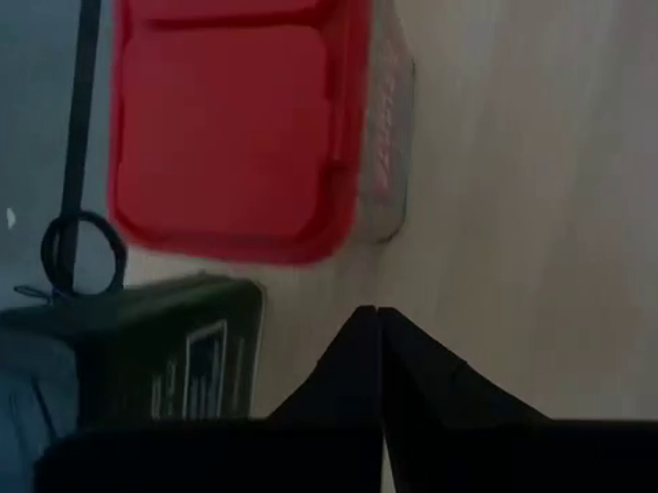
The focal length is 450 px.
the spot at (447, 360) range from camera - 7.4 centimeters.
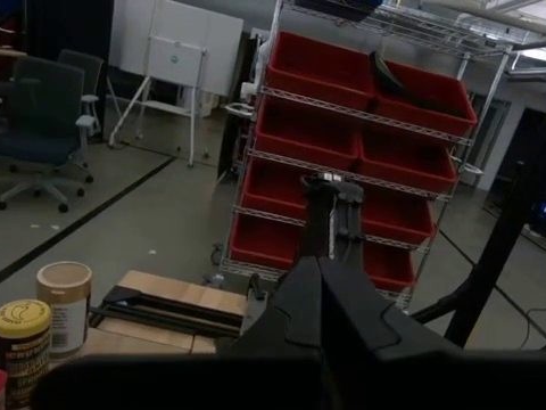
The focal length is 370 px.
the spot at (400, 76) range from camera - 212.0 centimeters.
